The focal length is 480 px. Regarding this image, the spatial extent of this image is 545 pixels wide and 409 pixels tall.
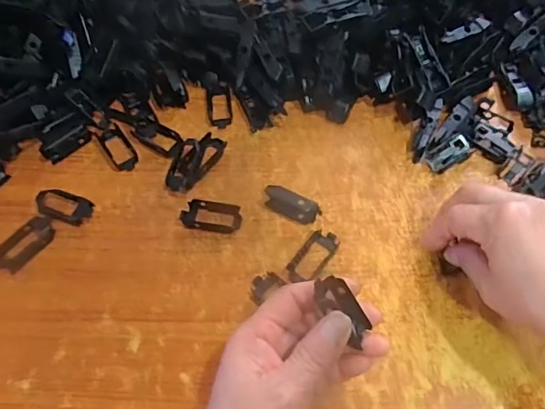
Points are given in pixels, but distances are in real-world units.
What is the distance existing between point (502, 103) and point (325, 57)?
180 millimetres

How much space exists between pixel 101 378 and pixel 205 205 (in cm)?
15.4

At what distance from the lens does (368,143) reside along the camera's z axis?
442 millimetres

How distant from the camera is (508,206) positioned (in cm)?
29.0

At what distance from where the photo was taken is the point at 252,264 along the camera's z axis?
385 mm

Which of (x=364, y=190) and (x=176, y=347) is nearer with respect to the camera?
(x=176, y=347)

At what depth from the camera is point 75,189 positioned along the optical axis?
1.417ft

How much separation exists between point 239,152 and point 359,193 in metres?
0.117

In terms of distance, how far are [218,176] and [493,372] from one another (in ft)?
0.878

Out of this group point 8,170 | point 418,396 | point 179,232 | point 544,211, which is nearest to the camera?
point 544,211

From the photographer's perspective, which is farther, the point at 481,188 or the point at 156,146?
the point at 156,146

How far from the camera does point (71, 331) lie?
0.366m

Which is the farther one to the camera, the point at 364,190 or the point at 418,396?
the point at 364,190

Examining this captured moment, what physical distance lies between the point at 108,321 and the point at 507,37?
46.5cm

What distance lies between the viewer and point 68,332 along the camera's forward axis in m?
0.365

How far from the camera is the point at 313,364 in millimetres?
278

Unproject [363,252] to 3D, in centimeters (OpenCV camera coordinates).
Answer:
(7.4, 3.8, 38.6)

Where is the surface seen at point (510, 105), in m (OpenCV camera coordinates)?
(0.229, -0.095, 0.452)

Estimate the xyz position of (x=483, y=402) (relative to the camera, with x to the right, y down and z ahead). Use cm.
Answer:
(14.4, 13.5, 32.2)

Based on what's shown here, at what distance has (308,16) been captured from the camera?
43.7cm

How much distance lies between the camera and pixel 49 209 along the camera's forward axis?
412 mm

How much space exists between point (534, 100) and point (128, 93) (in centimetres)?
38.4

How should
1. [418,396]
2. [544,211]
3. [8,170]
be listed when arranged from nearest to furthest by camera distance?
1. [544,211]
2. [418,396]
3. [8,170]
